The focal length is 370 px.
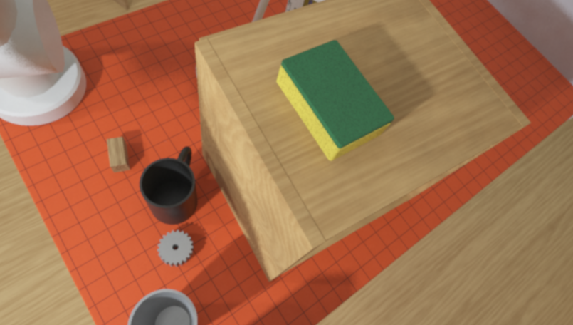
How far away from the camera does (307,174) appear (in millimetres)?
330

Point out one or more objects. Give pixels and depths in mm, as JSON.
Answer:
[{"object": "sponge", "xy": [333, 98], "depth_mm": 328}, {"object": "block", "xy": [118, 155], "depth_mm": 556}, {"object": "mug", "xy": [170, 188], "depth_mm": 572}, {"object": "gear", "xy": [172, 243], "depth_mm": 525}]

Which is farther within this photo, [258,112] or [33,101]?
[33,101]

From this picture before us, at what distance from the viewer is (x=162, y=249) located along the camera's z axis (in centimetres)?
51.9

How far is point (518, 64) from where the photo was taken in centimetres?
82.4

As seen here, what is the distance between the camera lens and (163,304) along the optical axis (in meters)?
0.480

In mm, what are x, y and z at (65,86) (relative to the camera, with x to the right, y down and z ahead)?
(-342, -117, 574)

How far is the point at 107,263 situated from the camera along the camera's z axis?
0.519m

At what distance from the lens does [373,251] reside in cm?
59.4

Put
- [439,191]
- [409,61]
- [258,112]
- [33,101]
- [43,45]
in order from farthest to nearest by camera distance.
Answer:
1. [439,191]
2. [33,101]
3. [43,45]
4. [409,61]
5. [258,112]

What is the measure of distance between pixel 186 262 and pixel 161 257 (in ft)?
0.120

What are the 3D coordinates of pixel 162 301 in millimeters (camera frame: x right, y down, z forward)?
(-154, 172, 461)

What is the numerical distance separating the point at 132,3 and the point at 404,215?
144.7cm

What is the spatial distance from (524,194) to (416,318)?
0.720 metres

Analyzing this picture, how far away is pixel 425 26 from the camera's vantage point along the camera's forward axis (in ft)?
1.417

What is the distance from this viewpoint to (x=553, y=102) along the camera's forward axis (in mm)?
796

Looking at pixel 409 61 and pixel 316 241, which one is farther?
pixel 409 61

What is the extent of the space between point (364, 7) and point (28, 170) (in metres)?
0.523
